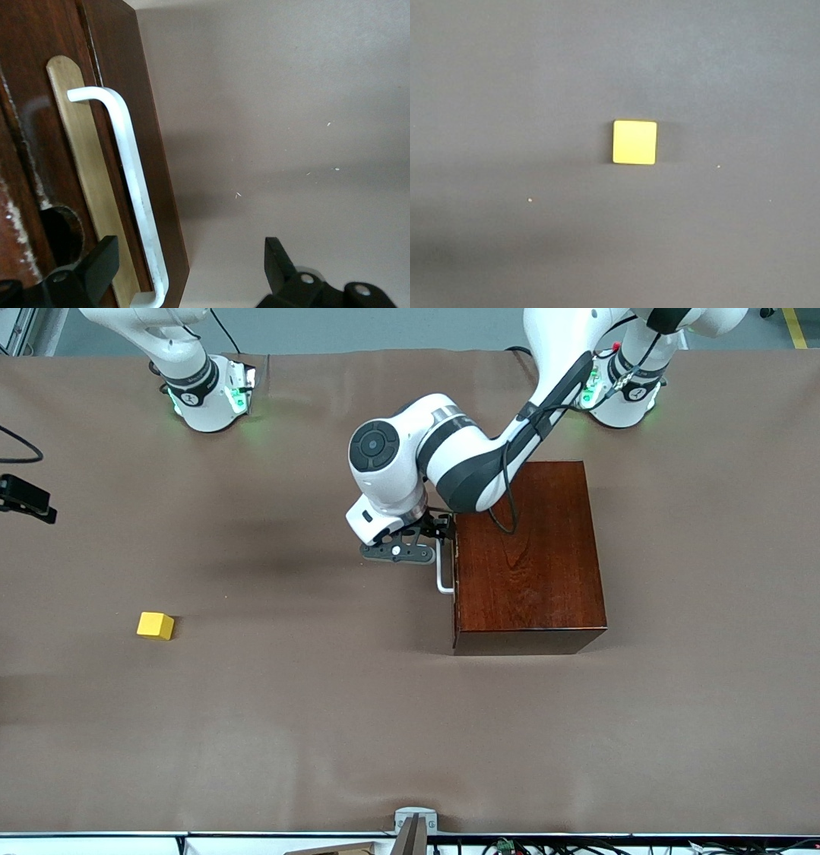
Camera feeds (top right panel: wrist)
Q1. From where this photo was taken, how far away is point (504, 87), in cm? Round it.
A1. 57

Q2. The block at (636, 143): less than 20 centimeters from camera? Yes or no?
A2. no

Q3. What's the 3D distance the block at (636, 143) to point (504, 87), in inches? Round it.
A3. 7

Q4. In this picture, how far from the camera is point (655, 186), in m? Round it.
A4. 0.58

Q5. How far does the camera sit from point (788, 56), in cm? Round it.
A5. 56

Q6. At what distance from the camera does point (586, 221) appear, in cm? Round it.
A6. 59

